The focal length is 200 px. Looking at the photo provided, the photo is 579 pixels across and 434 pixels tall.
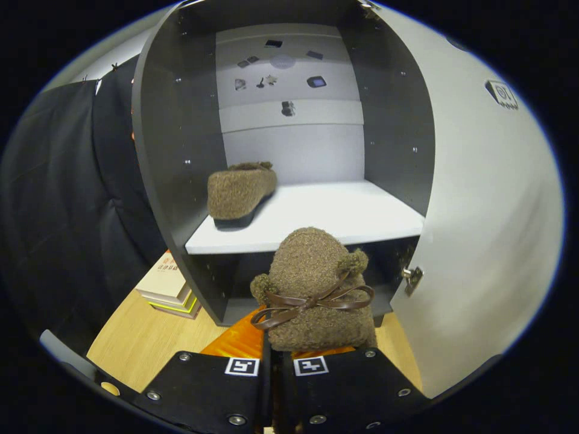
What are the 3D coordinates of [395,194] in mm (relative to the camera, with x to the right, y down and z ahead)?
(206, -50, 344)

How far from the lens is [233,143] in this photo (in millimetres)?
432

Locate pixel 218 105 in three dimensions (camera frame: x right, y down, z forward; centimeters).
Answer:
(-16.2, -31.0, 37.8)

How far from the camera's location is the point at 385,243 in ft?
1.236

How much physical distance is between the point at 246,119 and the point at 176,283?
48.8cm

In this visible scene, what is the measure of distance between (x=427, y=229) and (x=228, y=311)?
0.372m

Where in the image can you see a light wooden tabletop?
[149, 343]

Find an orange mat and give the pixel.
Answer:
[238,340]

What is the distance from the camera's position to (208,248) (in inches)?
9.18

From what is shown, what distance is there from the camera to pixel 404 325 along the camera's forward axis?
24.0 centimetres

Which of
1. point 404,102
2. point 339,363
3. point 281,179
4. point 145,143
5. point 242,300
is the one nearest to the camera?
point 339,363

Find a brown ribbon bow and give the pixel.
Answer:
(310,303)

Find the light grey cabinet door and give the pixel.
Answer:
[480, 199]

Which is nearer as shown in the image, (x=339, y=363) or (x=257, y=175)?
(x=339, y=363)

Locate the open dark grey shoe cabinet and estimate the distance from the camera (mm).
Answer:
(166, 150), 200 mm

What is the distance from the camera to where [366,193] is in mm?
379

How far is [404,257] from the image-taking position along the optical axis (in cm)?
29.4

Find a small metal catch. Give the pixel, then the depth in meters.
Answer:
(411,278), 0.246 meters

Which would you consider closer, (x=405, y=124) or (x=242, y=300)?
(x=405, y=124)

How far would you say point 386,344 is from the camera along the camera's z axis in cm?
30.8

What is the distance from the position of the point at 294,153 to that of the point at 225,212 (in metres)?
0.283

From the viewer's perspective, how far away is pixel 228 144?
0.431m

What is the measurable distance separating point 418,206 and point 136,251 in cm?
102.3
